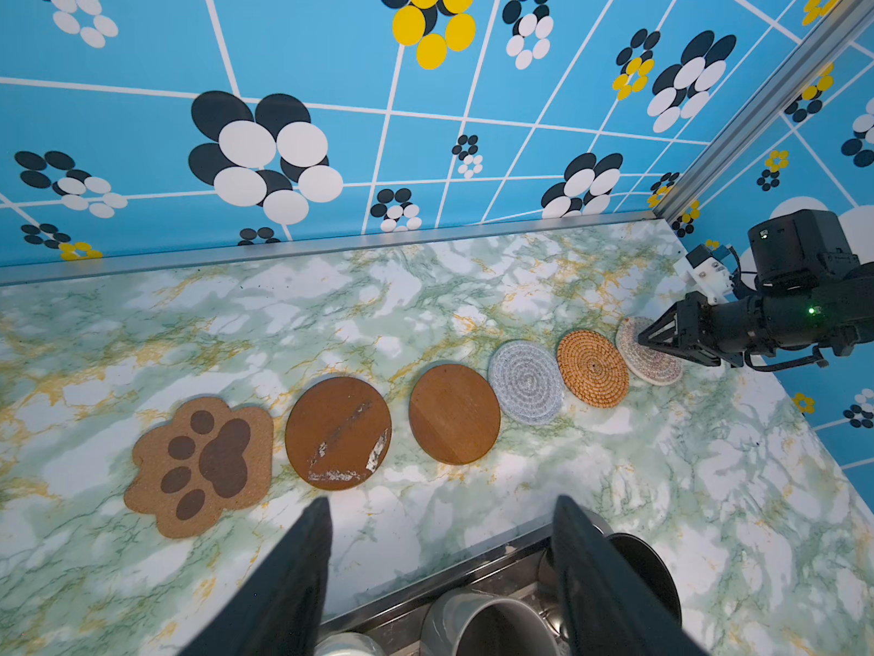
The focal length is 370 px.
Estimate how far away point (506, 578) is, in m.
0.365
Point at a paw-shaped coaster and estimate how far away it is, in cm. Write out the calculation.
Pixel: (205, 458)
Edges: (173, 415), (224, 510)
Apparent size = √((224 - 173)² + (510 - 415)²) = 108 px
Actual size ≈ 10.2 cm
Depth = focal length × actual size / apparent size = 370 × 10.2 / 108 = 34.9 cm
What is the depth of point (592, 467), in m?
0.443
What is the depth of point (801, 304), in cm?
35.8
